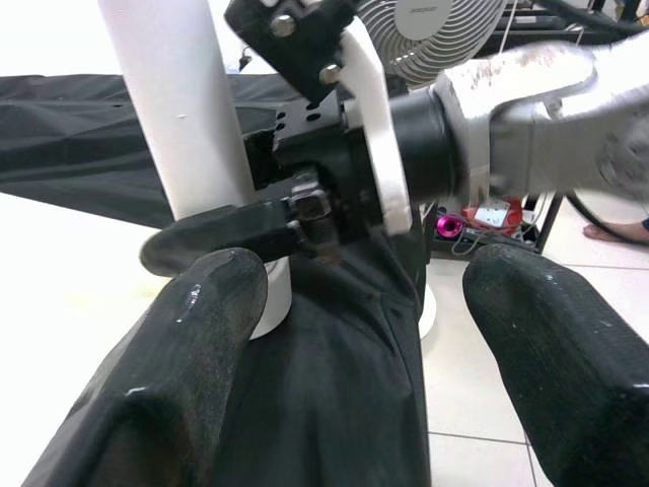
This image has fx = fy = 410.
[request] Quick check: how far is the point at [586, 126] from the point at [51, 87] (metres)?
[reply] Around 0.57 metres
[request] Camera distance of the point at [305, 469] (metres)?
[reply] Around 0.16 metres
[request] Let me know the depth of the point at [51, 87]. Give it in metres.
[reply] Around 0.50 metres
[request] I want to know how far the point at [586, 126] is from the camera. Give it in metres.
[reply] Around 0.14 metres
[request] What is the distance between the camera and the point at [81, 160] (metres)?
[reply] Around 0.33 metres
